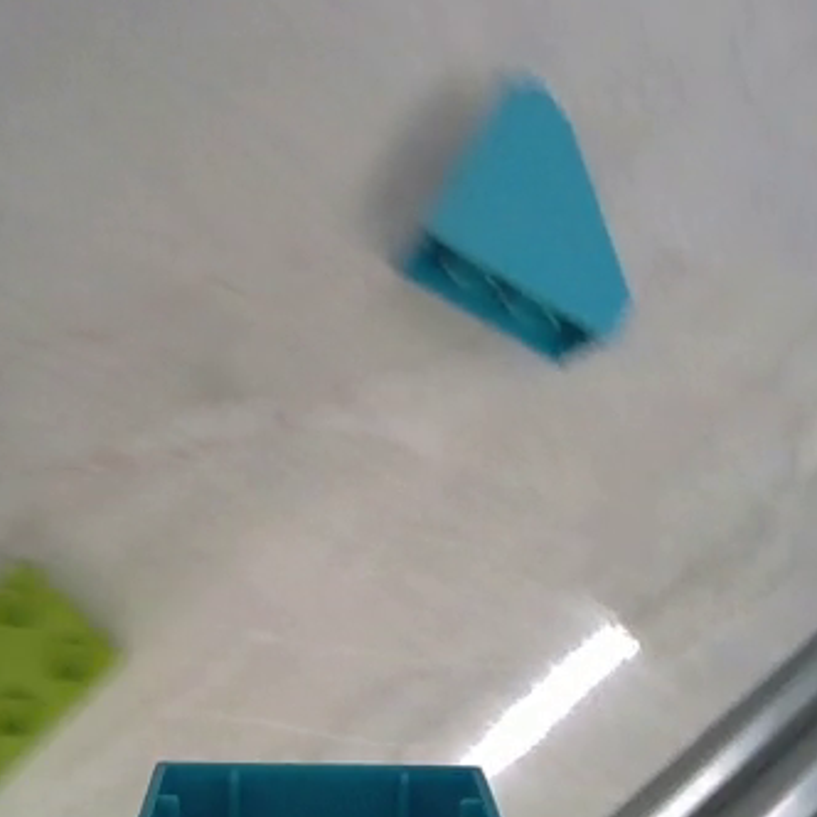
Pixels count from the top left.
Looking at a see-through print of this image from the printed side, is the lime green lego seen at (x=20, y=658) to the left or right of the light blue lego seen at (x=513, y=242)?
left
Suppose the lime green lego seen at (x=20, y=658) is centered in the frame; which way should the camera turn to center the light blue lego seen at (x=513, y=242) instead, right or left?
right
